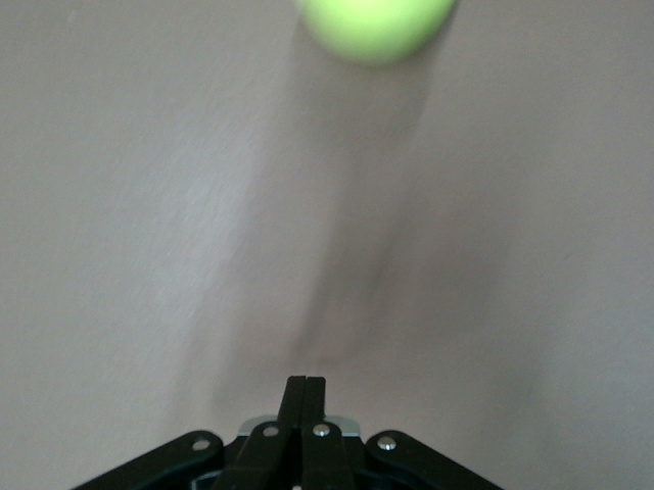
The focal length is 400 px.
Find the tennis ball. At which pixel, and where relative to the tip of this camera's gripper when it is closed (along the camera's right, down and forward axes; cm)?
[375,21], offset (3.0, -16.0, 0.5)

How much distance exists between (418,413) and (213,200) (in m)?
0.142

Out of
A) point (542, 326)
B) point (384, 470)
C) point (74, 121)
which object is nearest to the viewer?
point (384, 470)

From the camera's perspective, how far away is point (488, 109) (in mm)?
184

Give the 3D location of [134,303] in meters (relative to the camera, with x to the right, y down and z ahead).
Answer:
(-0.089, 0.025, 0.179)

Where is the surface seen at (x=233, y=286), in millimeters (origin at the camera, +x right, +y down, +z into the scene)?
(-44, 17, 182)

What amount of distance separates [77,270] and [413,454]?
0.160 m

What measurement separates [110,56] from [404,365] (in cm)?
19.3

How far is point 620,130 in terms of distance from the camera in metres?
0.190

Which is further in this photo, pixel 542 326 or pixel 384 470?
pixel 542 326

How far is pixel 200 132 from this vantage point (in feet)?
0.576

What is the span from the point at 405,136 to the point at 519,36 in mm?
71

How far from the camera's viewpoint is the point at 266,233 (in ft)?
0.595

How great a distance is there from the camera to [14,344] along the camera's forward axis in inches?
6.95

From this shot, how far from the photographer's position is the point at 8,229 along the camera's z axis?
0.566ft

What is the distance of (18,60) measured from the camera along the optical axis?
0.168 meters

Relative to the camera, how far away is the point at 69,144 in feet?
0.563
